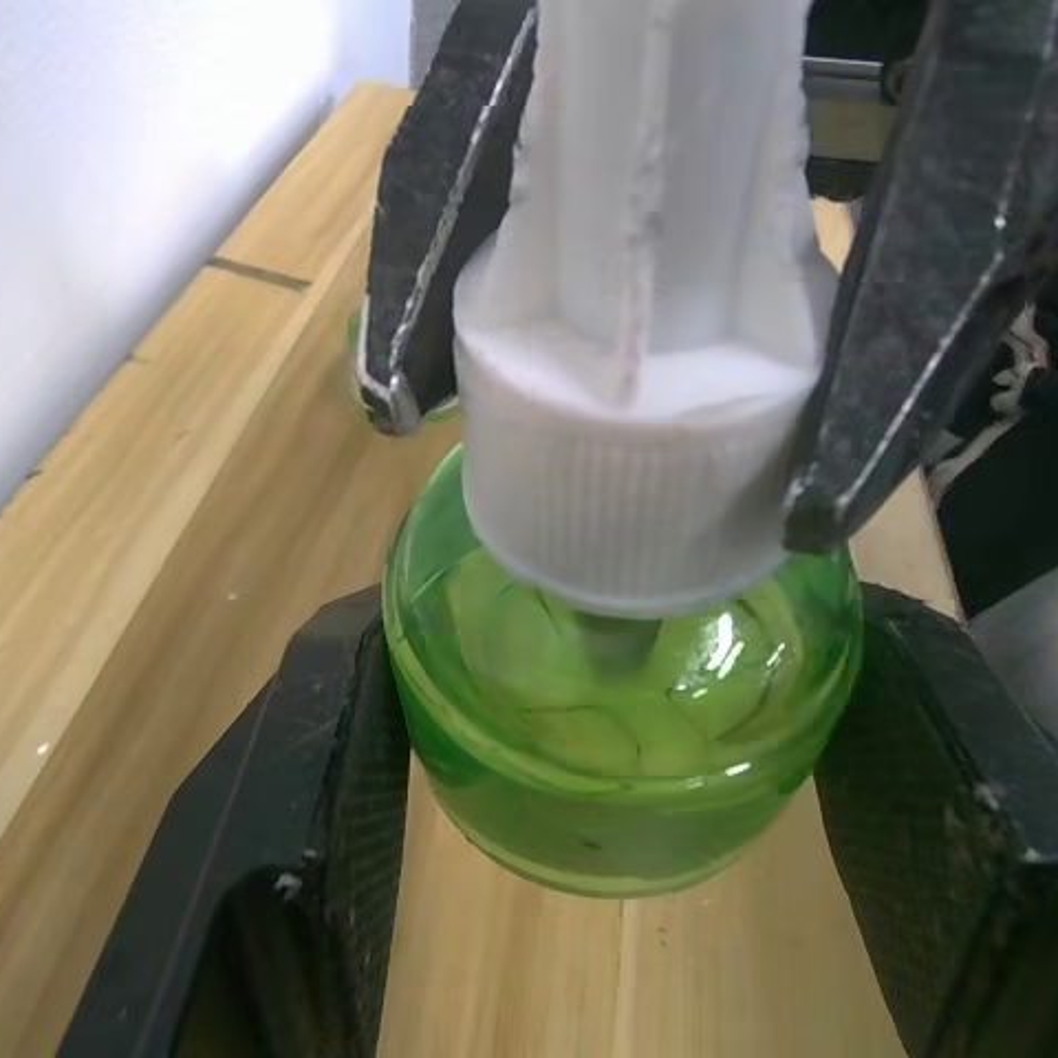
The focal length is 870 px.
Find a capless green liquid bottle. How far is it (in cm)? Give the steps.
Pixel: (611, 754)
Endpoints: (389, 637), (818, 753)
Size in pixels = √((818 − 389)² + (753 − 637)²) = 444 px
Actual size ≈ 3.8 cm
Distance = focal length × actual size / size in pixels = 870 × 3.8 / 444 = 7.4 cm
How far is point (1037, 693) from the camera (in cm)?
31.6
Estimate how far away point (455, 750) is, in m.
0.073
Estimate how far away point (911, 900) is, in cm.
6.7
